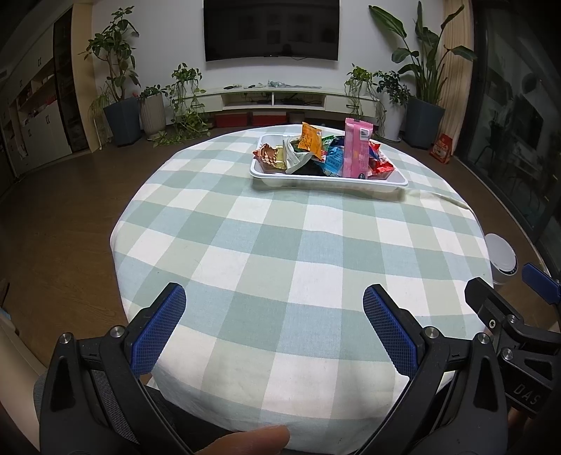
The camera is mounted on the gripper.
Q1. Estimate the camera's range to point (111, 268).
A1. Looks like 82.1 centimeters.

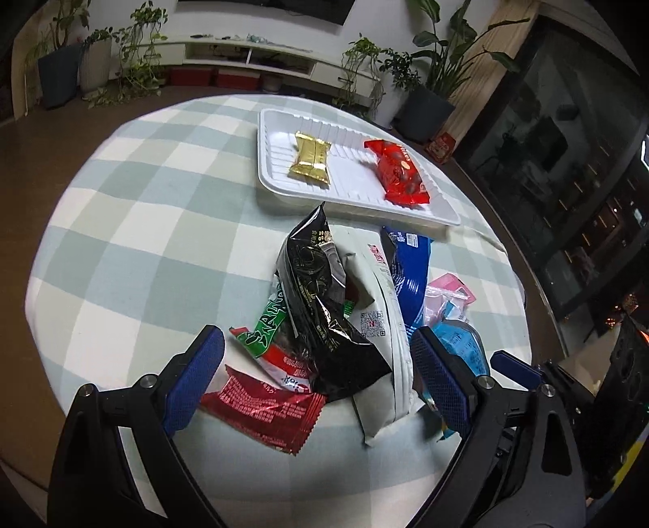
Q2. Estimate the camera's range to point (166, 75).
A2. Looks like 124.7 centimeters.

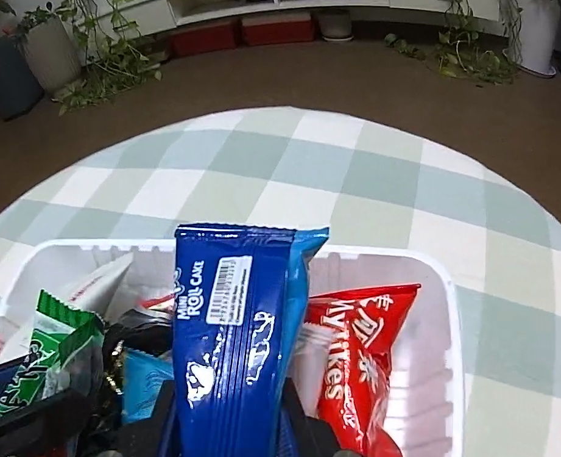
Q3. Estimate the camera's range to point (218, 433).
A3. Looks like 8.8 centimeters.

